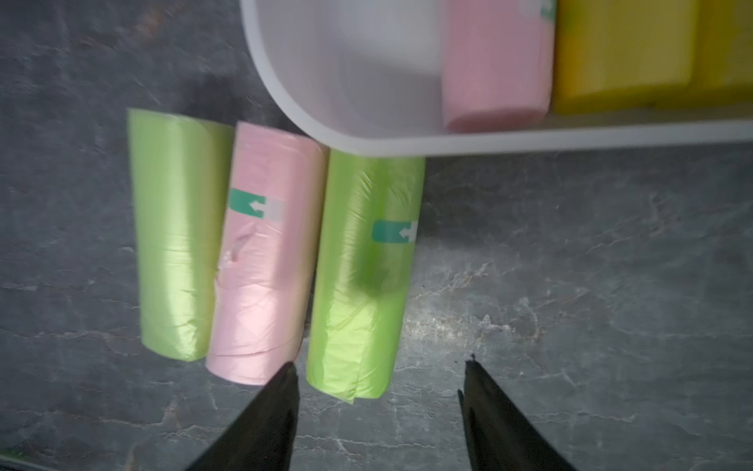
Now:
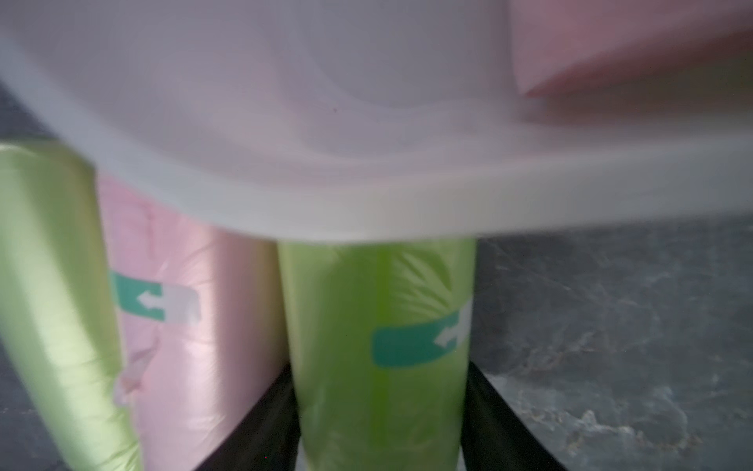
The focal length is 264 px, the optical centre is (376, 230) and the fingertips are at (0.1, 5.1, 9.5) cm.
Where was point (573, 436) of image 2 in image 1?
[478, 333]
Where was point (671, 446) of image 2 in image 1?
[530, 337]
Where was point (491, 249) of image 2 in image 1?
[434, 212]
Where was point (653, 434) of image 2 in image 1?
[520, 329]
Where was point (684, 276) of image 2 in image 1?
[529, 231]
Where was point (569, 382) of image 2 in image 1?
[475, 295]
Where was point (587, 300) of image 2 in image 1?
[484, 243]
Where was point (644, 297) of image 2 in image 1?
[512, 242]
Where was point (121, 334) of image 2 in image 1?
[226, 228]
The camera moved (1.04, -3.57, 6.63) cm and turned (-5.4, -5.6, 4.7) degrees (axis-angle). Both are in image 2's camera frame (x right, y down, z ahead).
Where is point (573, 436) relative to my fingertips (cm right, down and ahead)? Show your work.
Match in image 1: (478, 333)
Lens distortion: small
With the camera's turn undone = (478, 333) rotated by (5.4, 5.6, -4.7) degrees = (513, 299)
Parallax in y = 299 - 436 = -137 px
Pixels from centre = 299 - 230 = 69 px
Depth = (focal length * move down - pixels from centre * move ahead) / parallax = (264 * (-3.57) - 69 * 6.63) / (-137) = (-942.48 - 457.47) / (-137) = -1399.95 / (-137) = 10.2 cm
Right of the camera: about 7.6 cm
Down from the camera: about 7.4 cm
From the fingertips = (right, down, depth) - fingertips = (7.6, 7.4, 10.2) - (0.1, 5.1, 9.5) = (7.5, 2.3, 0.7) cm
If I closed now, would that point be between the fingertips? no
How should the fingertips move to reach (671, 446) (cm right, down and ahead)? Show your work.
Match in image 1: (530, 337)
Lens distortion: small
With the camera's turn undone = (530, 337) rotated by (5.4, 5.6, -4.7) degrees = (569, 301)
Parallax in y = 301 - 446 = -145 px
Pixels from centre = 301 - 230 = 71 px
Depth = (focal length * move down - pixels from centre * move ahead) / parallax = (264 * (-3.57) - 71 * 6.63) / (-145) = (-942.48 - 470.73) / (-145) = -1413.21 / (-145) = 9.7 cm
Right of the camera: about 10.8 cm
Down from the camera: about 7.4 cm
From the fingertips = (right, down, depth) - fingertips = (10.8, 7.4, 9.7) - (0.1, 5.1, 9.5) = (10.7, 2.3, 0.2) cm
If I closed now, would that point be between the fingertips? no
